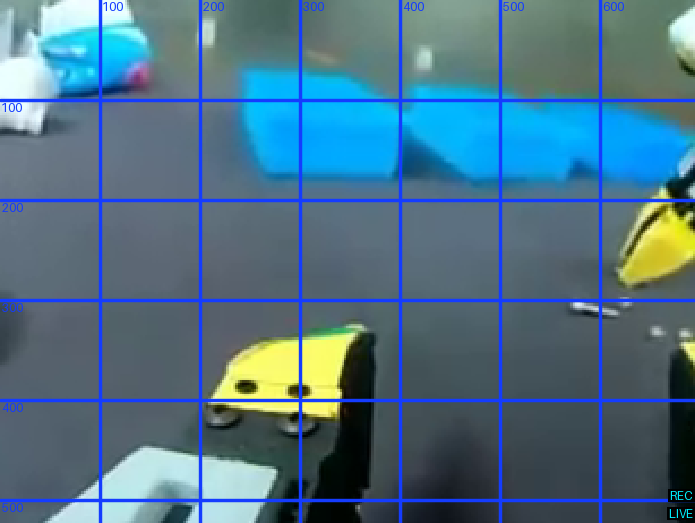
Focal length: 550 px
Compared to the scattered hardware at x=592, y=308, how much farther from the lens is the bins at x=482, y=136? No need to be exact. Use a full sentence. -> Relative to the camera, the bins at x=482, y=136 are deeper than the scattered hardware at x=592, y=308 by 143 mm.
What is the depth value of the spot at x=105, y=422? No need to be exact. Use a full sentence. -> Relative to the camera, the spot at x=105, y=422 sits at a depth of 206 mm.
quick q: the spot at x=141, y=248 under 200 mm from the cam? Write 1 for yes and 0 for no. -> 0
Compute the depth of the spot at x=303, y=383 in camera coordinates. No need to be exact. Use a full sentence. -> Seen from the camera, the spot at x=303, y=383 lies at a depth of 99 mm.
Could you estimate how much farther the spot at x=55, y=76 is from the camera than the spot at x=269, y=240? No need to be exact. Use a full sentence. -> The spot at x=55, y=76 is more remote from the camera than the spot at x=269, y=240 by 155 mm.
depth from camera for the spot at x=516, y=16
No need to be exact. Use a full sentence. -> The spot at x=516, y=16 has a depth from the camera of 677 mm.
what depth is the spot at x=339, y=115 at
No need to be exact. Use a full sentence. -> The distance from the camera to the spot at x=339, y=115 is 418 mm.
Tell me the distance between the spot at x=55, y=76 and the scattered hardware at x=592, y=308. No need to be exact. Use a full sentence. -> The direct distance between the spot at x=55, y=76 and the scattered hardware at x=592, y=308 works out to 555 mm.
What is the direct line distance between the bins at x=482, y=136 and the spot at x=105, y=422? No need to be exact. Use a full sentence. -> The real-world distance between the bins at x=482, y=136 and the spot at x=105, y=422 is approximately 376 mm.
